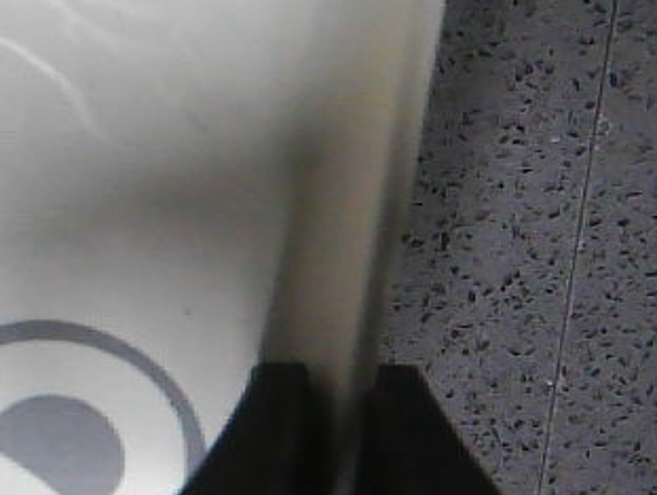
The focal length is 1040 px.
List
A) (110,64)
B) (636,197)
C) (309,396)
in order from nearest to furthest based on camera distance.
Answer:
(309,396) → (110,64) → (636,197)

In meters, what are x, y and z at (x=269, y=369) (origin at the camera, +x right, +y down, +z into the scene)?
(-0.006, 0.013, 0.114)

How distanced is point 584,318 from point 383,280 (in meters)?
0.106

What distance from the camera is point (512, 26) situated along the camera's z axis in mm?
244

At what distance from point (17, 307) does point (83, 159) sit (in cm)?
2.3

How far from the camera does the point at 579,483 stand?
257mm

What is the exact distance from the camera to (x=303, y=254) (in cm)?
14.8

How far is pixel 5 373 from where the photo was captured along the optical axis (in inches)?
5.96

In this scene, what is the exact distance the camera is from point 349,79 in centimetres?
14.3

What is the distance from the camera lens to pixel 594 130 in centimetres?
24.8

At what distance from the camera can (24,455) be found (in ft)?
0.507

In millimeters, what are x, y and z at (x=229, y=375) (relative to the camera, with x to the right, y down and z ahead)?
(-14, 18, 153)

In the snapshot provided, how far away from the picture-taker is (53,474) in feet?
0.511

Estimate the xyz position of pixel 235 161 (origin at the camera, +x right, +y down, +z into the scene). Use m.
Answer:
(-0.013, -0.012, 0.145)

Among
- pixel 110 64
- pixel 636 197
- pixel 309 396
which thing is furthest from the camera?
pixel 636 197

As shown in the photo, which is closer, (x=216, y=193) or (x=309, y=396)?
(x=309, y=396)

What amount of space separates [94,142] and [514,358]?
0.461ft

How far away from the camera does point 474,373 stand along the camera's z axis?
0.254 metres

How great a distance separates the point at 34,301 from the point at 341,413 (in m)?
0.053

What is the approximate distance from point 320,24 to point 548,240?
0.411ft

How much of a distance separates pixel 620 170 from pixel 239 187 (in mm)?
132

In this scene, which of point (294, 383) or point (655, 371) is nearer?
point (294, 383)
